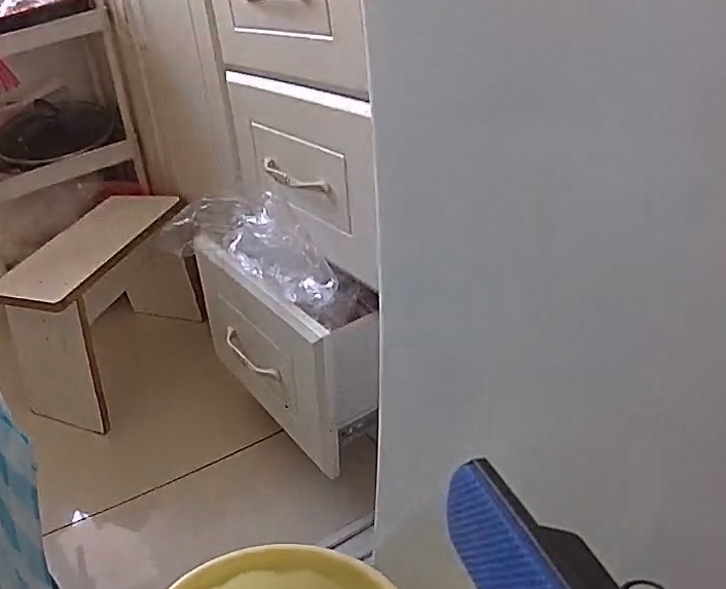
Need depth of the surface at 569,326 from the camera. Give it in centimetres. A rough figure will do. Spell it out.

Thirty-one centimetres.

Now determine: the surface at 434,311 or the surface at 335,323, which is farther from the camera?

The surface at 335,323.

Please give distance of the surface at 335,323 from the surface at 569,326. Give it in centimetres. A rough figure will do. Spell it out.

Forty-one centimetres.

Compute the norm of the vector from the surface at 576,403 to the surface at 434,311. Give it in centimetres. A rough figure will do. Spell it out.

Eleven centimetres.

